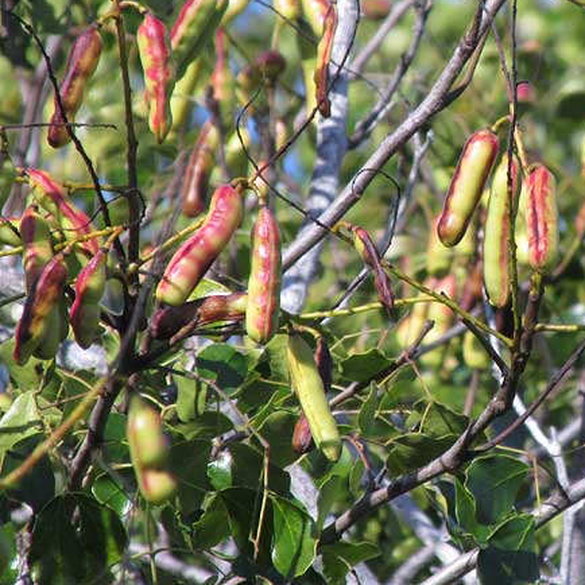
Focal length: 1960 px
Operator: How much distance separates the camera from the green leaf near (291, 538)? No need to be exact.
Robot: 95 centimetres
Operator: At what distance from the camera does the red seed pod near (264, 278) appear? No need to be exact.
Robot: 87 centimetres
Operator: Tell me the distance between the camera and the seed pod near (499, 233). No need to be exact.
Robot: 92 centimetres
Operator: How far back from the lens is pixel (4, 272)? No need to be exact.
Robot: 122 centimetres
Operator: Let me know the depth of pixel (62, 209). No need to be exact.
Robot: 94 centimetres
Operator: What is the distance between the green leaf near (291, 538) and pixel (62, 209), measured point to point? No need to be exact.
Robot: 19 centimetres
